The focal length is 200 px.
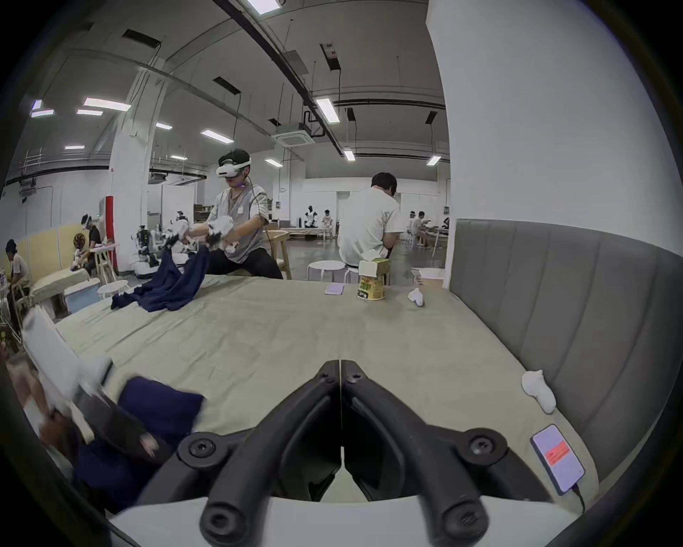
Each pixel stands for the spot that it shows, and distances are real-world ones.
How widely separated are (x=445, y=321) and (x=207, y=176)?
12566mm

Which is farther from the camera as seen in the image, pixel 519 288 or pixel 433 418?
pixel 519 288

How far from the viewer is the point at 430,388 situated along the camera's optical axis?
367mm

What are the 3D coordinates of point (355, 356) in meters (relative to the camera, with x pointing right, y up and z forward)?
(0.035, -0.210, 0.490)

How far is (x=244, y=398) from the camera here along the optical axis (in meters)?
0.33

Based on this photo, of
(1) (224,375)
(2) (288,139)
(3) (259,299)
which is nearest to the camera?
(1) (224,375)

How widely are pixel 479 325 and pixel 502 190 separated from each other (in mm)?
578

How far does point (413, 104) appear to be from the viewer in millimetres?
3446

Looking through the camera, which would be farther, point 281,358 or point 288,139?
point 288,139

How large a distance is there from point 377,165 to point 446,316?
29.101 feet

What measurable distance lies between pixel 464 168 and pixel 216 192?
37.893ft

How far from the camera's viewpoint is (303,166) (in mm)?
8394

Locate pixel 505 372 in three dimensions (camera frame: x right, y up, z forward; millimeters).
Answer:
(421, -253, 368)

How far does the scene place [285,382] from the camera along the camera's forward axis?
388 mm

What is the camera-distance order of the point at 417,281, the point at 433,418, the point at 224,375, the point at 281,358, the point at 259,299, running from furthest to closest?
the point at 417,281 > the point at 259,299 > the point at 281,358 > the point at 224,375 > the point at 433,418

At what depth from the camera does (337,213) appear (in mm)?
8652

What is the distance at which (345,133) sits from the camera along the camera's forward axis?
7.95m

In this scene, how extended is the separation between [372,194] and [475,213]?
2.345ft

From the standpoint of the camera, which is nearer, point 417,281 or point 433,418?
point 433,418

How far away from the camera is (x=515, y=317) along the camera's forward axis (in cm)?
44.4

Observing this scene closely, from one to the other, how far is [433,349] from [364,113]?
8.85m

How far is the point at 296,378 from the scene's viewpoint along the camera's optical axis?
0.40 m

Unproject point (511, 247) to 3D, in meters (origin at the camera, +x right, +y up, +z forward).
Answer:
(0.529, 0.084, 0.483)
